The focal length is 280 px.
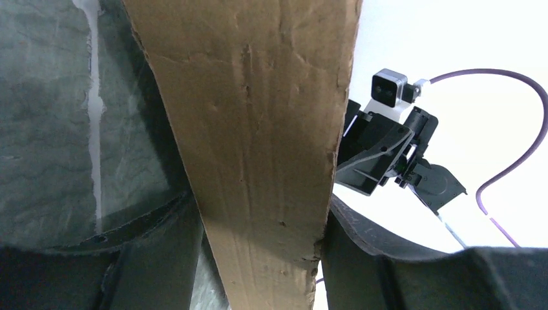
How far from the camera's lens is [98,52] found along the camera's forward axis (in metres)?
0.091

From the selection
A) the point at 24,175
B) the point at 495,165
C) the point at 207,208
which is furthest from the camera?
the point at 495,165

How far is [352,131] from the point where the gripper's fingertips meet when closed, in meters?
0.291

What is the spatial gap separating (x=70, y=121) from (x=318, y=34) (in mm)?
78

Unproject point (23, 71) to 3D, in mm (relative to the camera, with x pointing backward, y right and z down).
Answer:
(-72, -65, -22)

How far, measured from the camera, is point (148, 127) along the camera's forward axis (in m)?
0.118

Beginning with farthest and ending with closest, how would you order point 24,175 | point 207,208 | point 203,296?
point 203,296 > point 207,208 > point 24,175

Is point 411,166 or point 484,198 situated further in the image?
point 484,198

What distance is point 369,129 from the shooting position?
1.269 feet

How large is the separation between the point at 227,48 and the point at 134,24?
0.027 metres

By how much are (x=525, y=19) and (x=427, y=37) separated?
175 mm

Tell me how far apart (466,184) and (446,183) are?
0.291m

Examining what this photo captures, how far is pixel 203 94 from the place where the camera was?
0.275ft

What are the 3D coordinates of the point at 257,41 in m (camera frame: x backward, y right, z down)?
(-0.069, -0.004, -0.029)

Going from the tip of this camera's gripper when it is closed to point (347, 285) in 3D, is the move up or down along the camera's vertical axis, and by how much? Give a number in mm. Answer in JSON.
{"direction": "down", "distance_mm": 19}

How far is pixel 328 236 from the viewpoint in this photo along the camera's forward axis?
104 millimetres

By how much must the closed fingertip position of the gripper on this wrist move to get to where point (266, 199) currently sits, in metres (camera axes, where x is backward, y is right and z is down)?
(0.044, 0.004, -0.001)

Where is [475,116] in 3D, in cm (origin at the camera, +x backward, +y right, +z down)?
(-61.0, 44.7, -8.9)

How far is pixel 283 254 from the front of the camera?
4.94 inches

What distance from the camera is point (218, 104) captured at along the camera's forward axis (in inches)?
3.33

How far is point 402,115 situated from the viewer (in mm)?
412

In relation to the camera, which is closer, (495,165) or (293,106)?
(293,106)

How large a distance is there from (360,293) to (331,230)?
1.29 inches

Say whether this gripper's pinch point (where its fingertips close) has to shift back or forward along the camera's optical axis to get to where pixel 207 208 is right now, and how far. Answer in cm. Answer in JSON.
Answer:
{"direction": "back", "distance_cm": 2.9}

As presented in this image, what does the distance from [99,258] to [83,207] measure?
0.176 feet

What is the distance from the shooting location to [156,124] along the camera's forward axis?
4.83 inches

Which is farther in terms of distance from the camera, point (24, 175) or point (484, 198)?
point (484, 198)
